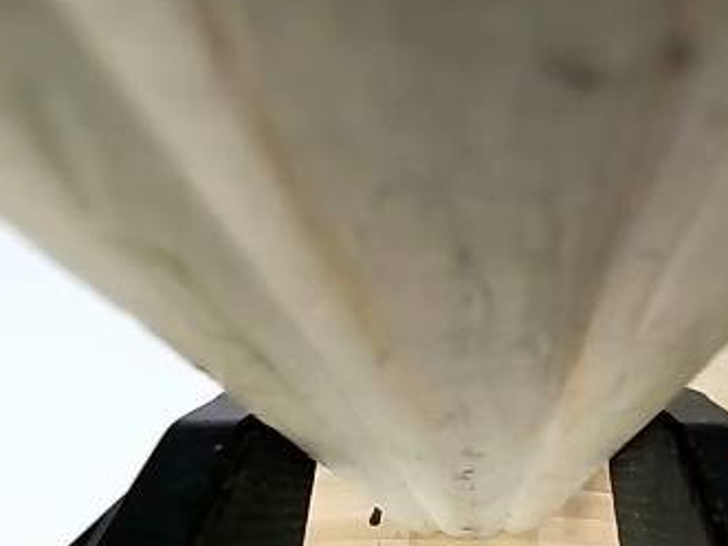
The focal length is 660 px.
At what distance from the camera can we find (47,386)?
24.8 centimetres

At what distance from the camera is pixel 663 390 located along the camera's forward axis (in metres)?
0.06

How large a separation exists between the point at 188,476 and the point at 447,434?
0.084 feet

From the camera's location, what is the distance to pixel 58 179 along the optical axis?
48mm

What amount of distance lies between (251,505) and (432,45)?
5.1 centimetres

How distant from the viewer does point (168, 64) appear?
0.131ft

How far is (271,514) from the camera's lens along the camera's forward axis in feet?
0.24

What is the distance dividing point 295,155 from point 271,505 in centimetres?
4.5

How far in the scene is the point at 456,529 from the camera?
0.11 m

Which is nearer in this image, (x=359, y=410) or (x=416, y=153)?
(x=416, y=153)

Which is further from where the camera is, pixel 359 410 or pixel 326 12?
pixel 359 410

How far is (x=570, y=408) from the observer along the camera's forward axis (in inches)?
2.44

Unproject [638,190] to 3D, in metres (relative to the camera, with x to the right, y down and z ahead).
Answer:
(0.018, -0.006, 0.042)

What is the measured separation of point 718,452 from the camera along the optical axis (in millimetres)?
61

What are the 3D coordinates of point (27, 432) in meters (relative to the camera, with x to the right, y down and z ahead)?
(-0.109, 0.053, 0.239)

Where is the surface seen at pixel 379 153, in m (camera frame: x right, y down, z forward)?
(0.001, -0.007, 0.042)

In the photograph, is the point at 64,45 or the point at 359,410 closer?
the point at 64,45

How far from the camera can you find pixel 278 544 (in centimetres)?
7.6

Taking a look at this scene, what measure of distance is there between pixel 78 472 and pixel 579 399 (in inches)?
8.23
